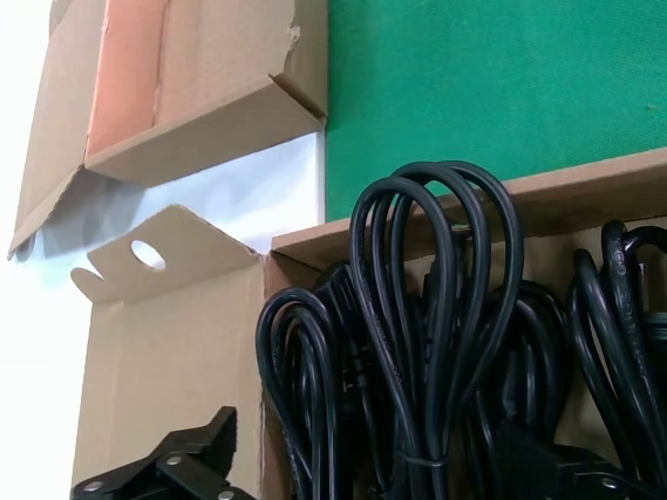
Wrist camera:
Looking through the camera, the point at (x=216, y=257) is about 25.5cm away.
Measured from the camera, the point at (x=137, y=316) is 31.8cm away.
Straight-line distance, the point at (x=104, y=461) to the point at (x=137, y=316): 9.7cm.
Ranking the point at (x=478, y=129) and the point at (x=104, y=461) by depth, the farther comes out as the point at (x=104, y=461).
Measured from the camera, the point at (x=55, y=33) is 47.7cm away.
Seen from the camera, the point at (x=492, y=266) lies at a depth of 21.1cm.
A string stretched from the point at (x=216, y=257) to the point at (x=299, y=443) would measure 10.8cm.
